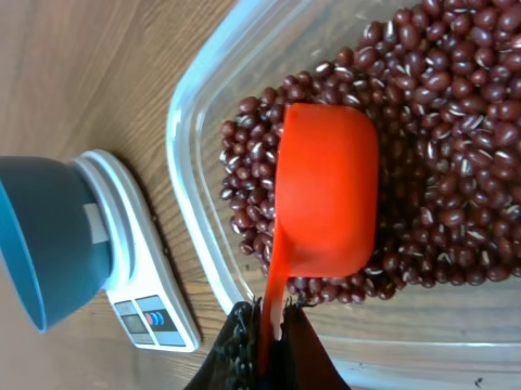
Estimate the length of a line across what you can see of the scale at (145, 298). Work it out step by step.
Physical size ≈ 21.6 cm
Opposite edges: (86, 151), (167, 350)
Apparent size = √((167 - 86)² + (350 - 151)²) = 215 px
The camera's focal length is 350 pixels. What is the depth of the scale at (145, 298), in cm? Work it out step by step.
Distance from the camera = focal length · physical size / apparent size = 350 · 21.6 / 215 = 35.2 cm
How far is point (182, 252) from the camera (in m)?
0.313
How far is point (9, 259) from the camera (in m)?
0.373
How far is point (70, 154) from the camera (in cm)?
46.2
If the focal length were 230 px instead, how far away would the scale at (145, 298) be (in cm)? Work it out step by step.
Distance from the camera = focal length · physical size / apparent size = 230 · 21.6 / 215 = 23.1 cm
